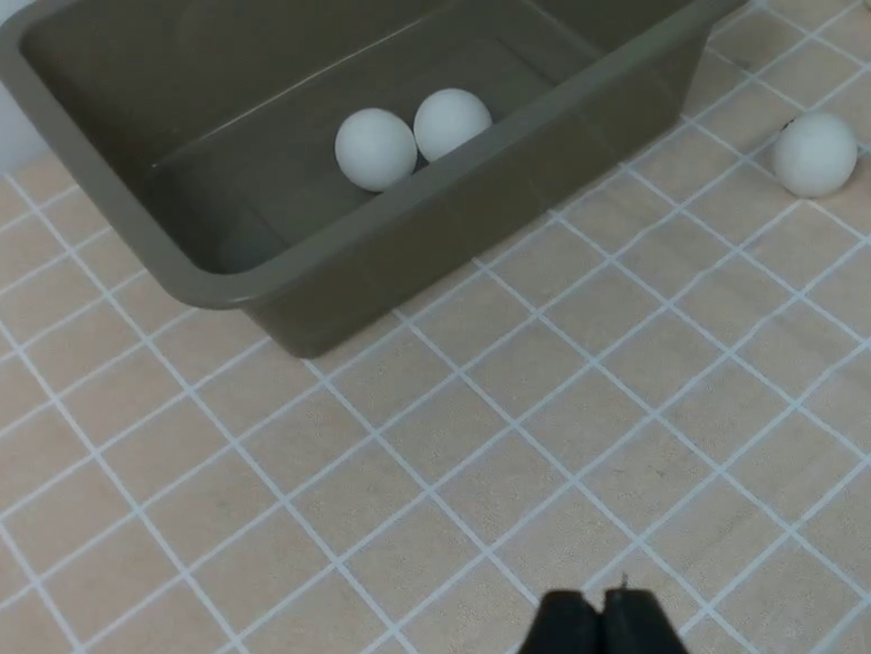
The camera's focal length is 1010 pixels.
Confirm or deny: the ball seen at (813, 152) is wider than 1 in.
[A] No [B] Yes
B

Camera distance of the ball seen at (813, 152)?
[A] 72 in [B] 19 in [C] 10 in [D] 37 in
B

